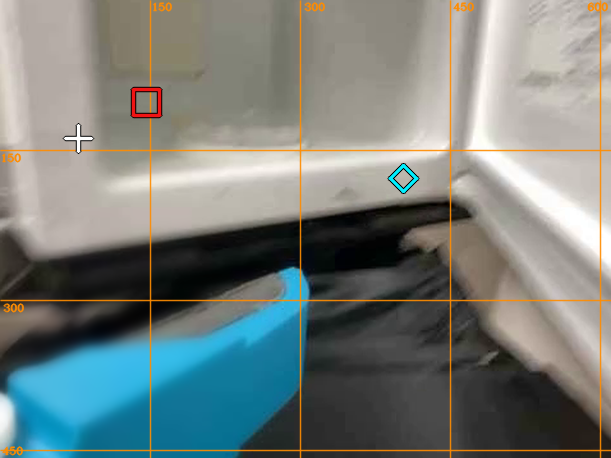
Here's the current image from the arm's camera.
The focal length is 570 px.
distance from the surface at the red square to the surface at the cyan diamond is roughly 25cm
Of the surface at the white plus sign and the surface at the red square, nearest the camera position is the surface at the white plus sign.
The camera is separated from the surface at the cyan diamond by 41cm.
